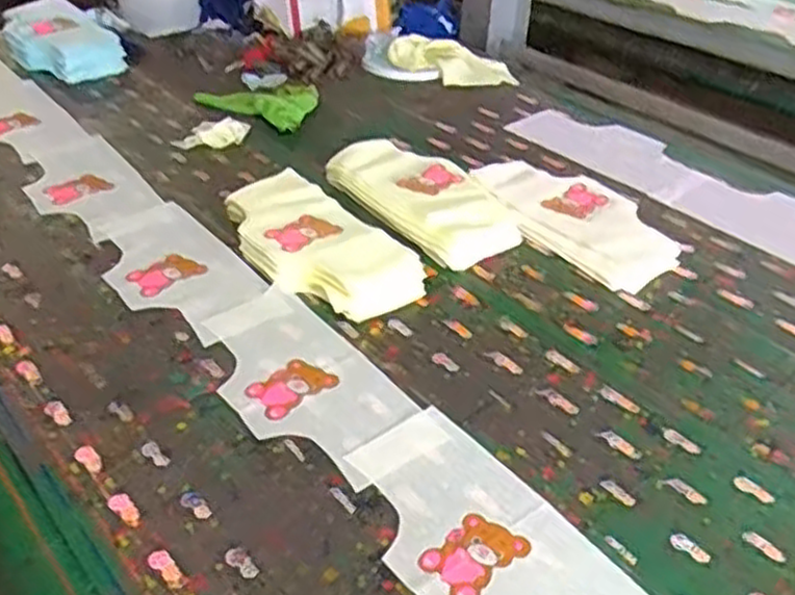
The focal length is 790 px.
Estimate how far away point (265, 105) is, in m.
1.369
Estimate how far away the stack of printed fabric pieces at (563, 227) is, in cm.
108.2
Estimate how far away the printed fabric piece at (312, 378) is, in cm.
84.2
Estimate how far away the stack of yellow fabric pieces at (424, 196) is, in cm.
111.1
